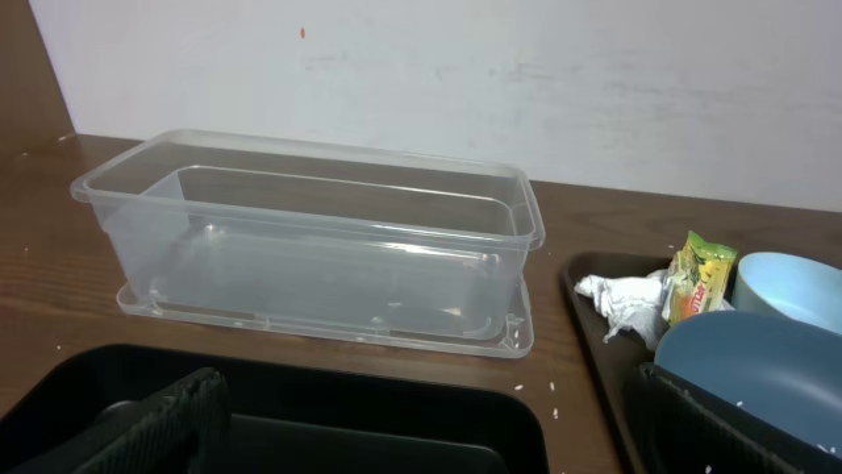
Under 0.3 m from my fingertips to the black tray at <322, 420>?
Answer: yep
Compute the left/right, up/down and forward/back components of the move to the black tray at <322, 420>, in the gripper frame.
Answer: left: 0.061 m, down: 0.143 m and forward: 0.114 m
